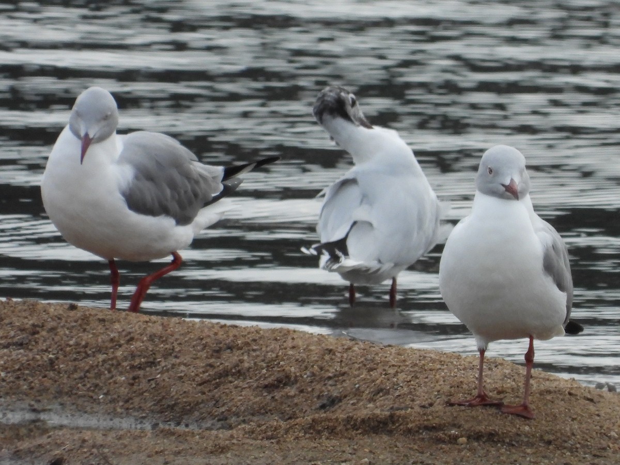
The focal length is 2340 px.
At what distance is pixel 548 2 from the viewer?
147 feet

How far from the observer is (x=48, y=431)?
10047 mm

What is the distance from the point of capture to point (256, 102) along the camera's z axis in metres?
28.9

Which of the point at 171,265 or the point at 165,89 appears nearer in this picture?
the point at 171,265

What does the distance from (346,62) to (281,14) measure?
7570 millimetres

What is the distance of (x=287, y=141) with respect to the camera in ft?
82.6

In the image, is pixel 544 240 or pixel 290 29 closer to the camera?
pixel 544 240

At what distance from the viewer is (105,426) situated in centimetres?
1016

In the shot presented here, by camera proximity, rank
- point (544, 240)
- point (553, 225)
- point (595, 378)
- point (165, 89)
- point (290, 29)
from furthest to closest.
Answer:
point (290, 29) → point (165, 89) → point (553, 225) → point (595, 378) → point (544, 240)

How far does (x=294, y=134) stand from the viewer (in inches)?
1022

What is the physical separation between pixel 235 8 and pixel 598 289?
2638 centimetres

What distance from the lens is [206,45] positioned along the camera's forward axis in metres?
35.6

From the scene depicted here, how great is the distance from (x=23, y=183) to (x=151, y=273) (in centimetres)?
396

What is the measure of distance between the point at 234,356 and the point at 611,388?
80.3 inches

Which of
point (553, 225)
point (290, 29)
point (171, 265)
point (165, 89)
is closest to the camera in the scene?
point (171, 265)

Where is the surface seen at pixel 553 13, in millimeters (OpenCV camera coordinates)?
(4392, -3945, 42156)

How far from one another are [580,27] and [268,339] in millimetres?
28462

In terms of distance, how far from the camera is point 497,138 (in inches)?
1001

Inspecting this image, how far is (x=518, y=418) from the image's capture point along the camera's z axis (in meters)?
9.56

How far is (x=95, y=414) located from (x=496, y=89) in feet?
69.1

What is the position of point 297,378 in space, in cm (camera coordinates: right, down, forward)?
(-6, 66, 1053)

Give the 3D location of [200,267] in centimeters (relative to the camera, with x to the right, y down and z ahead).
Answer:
(-83, 26, 1775)

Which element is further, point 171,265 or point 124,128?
point 124,128
